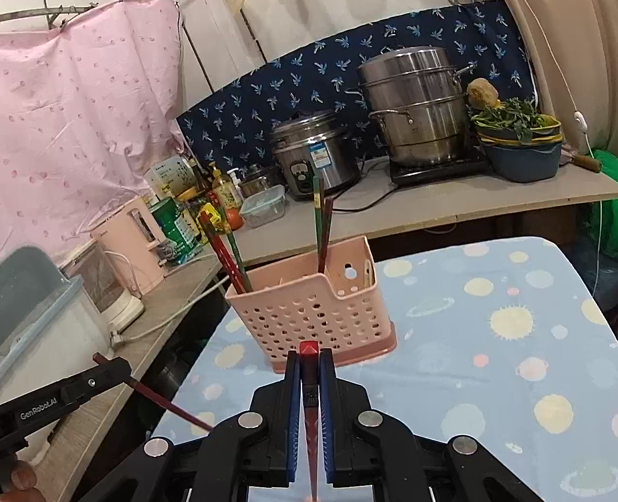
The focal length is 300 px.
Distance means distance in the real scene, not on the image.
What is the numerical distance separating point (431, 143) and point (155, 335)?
783 millimetres

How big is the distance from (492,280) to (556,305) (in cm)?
11.7

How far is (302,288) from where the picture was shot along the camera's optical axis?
34.2cm

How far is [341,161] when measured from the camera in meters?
0.923

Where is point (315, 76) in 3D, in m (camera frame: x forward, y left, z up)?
(1.008, -0.021, 0.659)

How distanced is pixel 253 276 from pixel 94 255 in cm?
51.5

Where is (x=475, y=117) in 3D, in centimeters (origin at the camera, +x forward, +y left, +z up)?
(66.0, -43.2, 36.6)

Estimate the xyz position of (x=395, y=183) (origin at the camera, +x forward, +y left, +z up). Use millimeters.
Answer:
(788, -231, 186)

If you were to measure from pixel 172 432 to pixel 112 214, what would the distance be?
58.9 centimetres

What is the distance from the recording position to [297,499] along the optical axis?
0.779 ft

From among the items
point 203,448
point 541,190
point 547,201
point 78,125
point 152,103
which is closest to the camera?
point 203,448

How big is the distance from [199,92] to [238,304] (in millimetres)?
1253

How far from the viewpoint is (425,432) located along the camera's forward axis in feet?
0.838

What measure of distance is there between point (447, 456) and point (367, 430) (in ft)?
0.072

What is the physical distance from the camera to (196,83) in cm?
120.1

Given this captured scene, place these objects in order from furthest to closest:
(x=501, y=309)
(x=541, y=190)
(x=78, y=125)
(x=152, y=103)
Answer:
(x=152, y=103) → (x=78, y=125) → (x=541, y=190) → (x=501, y=309)

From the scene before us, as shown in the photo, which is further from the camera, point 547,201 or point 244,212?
point 244,212

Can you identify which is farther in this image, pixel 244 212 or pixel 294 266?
pixel 244 212

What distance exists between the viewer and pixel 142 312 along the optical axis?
2.148ft

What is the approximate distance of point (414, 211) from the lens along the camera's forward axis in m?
0.650

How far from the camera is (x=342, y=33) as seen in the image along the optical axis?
89.7cm

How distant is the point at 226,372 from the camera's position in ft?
1.528
